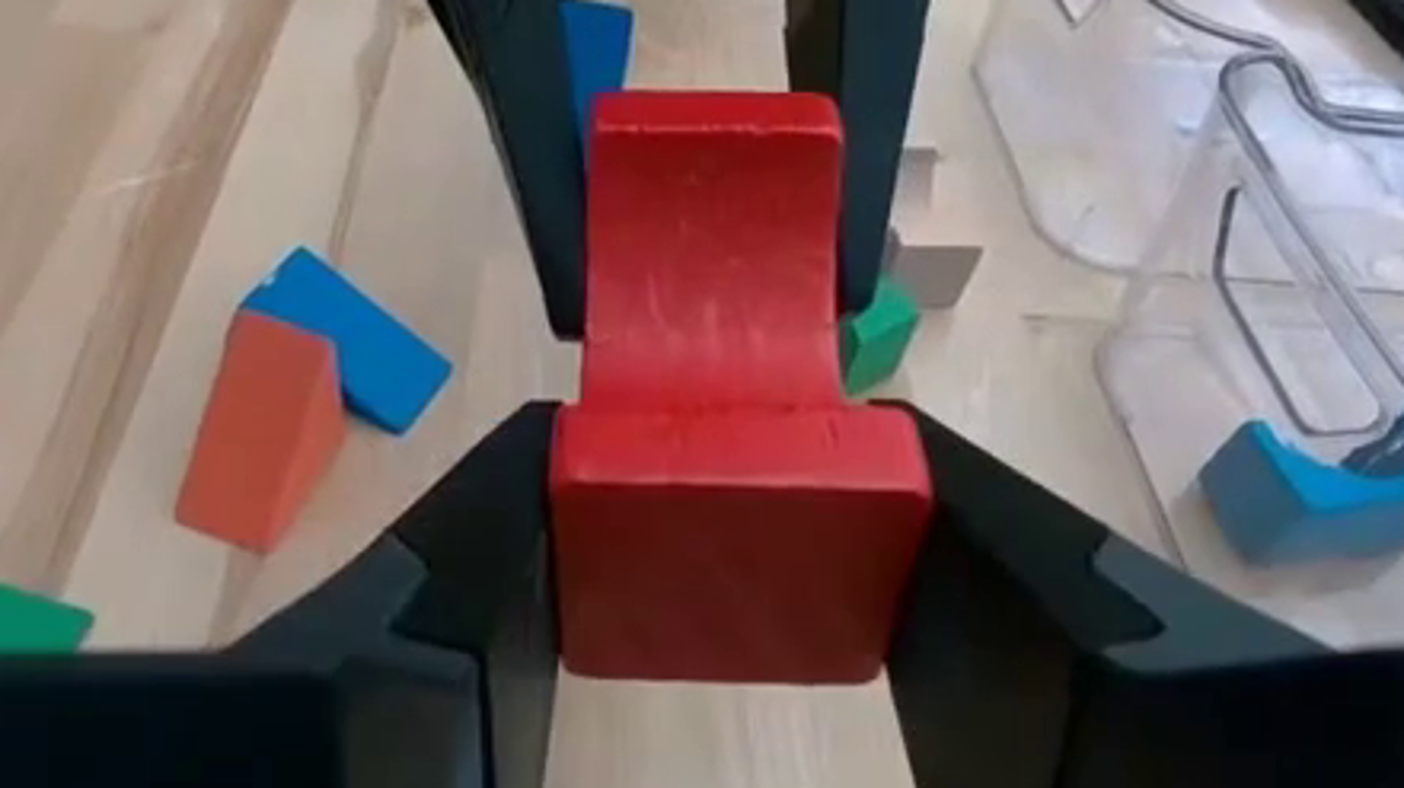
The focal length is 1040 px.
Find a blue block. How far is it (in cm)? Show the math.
Location: (394, 368)
Edge pixels: (269, 280), (426, 405)
Apparent size = sqrt((426 - 269)**2 + (405 - 280)**2) = 201 px
Physical size ~ 5.8 cm
Depth = focal length * physical size / apparent size = 1040 * 5.8 / 201 = 30.0 cm
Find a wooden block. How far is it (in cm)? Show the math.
Location: (272, 429)
Edge pixels: (237, 542), (302, 332)
Apparent size = sqrt((302 - 237)**2 + (542 - 332)**2) = 220 px
Physical size ~ 5.7 cm
Depth = focal length * physical size / apparent size = 1040 * 5.7 / 220 = 26.9 cm
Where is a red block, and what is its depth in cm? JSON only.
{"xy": [741, 486], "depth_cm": 8.5}
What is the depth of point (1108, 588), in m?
0.066
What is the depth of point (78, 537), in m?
0.266
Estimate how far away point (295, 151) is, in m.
0.380
